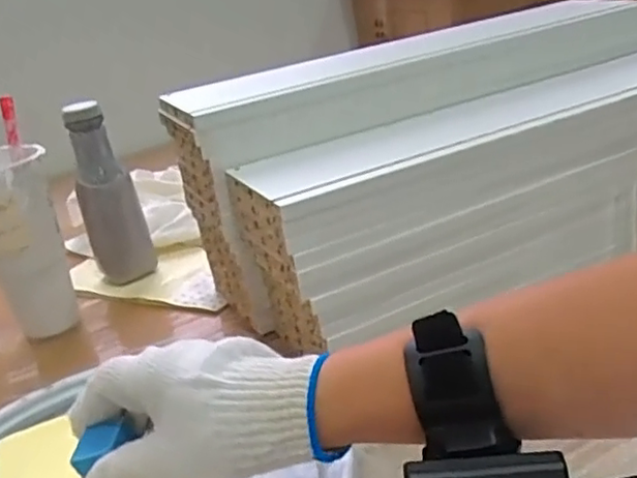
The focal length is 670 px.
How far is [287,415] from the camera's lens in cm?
30.6

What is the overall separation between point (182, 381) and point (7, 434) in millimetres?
245

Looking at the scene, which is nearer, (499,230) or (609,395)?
(609,395)

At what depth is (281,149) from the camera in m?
0.569

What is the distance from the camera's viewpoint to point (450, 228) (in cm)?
52.2

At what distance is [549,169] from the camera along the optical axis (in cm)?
55.3

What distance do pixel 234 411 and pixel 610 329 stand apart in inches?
6.74

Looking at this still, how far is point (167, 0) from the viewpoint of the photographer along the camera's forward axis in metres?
1.383

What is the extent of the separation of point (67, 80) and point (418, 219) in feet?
3.727

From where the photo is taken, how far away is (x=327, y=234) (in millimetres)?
477

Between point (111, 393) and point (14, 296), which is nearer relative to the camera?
point (111, 393)

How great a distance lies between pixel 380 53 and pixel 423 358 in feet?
1.537

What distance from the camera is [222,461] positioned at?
314mm

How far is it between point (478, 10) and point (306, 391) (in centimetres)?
124.0

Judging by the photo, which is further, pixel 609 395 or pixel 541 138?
pixel 541 138

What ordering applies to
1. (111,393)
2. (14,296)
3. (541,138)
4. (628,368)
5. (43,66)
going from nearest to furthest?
(628,368)
(111,393)
(541,138)
(14,296)
(43,66)

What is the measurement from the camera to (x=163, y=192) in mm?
890

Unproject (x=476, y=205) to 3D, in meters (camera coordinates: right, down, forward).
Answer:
(0.125, -0.027, 0.529)

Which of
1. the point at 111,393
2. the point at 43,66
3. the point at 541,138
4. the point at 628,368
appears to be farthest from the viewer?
the point at 43,66

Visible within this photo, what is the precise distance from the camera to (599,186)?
1.941ft

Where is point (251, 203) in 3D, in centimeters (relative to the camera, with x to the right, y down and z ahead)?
(-5.1, -2.7, 51.3)

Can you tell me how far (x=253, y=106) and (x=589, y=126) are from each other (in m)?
0.283

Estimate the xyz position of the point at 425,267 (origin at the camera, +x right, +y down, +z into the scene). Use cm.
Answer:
(8.3, 2.2, 51.8)
